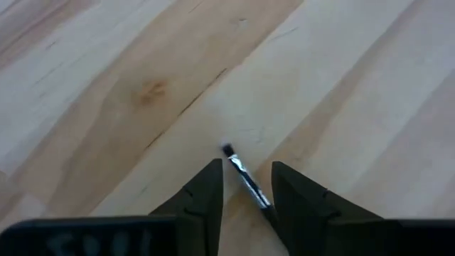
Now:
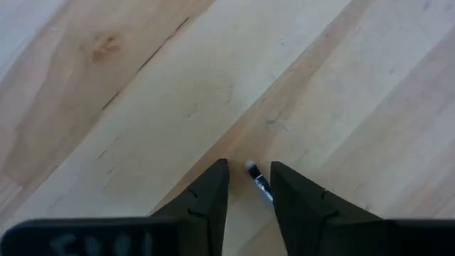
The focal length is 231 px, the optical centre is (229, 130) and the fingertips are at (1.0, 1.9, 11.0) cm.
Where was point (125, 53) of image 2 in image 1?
[169, 98]
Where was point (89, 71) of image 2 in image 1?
[137, 113]
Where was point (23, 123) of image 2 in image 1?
[72, 160]
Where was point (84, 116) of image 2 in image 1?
[129, 155]
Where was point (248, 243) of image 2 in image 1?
out of view
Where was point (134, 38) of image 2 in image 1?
[179, 84]
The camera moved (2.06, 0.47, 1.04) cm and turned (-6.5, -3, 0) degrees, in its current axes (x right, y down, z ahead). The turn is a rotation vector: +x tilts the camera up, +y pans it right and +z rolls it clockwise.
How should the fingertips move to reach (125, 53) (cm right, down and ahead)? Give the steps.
Match in image 1: (169, 98)
Lens distortion: small
With the camera's turn undone = (169, 98) rotated by (6.5, 3, 0) degrees = (181, 71)
Disparity in x = 181 − 125 = 56 px
Pixels from centre = 181 − 229 = -48 px
Depth = (focal length × move right − pixels from centre × move ahead) / disparity = (231 × 2.06 − (-48) × 1.04) / 56 = (475.86 − (-49.92)) / 56 = 525.78 / 56 = 9.4 cm
Right of the camera = (x − centre x) × depth / focal length = (125 − 229) × 9.4 / 231 = -4.2 cm
Down from the camera = (y − centre y) × depth / focal length = (53 − 130) × 9.4 / 231 = -3.1 cm
Offset = (right, down, depth) − fingertips = (-4.2, -3.1, 9.4) − (1.0, 1.9, 11.0) = (-5.2, -5.0, -1.6) cm
Between the fingers? no
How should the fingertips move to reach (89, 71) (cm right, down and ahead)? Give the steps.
Match in image 1: (137, 113)
Lens distortion: small
With the camera's turn undone = (137, 113) rotated by (6.5, 3, 0) degrees = (150, 87)
Disparity in x = 150 − 89 = 61 px
Pixels from centre = 150 − 229 = -79 px
Depth = (focal length × move right − pixels from centre × move ahead) / disparity = (231 × 2.06 − (-79) × 1.04) / 61 = (475.86 − (-82.16)) / 61 = 558.02 / 61 = 9.1 cm
Right of the camera = (x − centre x) × depth / focal length = (89 − 229) × 9.1 / 231 = -5.5 cm
Down from the camera = (y − centre y) × depth / focal length = (71 − 130) × 9.1 / 231 = -2.3 cm
Offset = (right, down, depth) − fingertips = (-5.5, -2.3, 9.1) − (1.0, 1.9, 11.0) = (-6.5, -4.2, -1.9) cm
Between the fingers? no
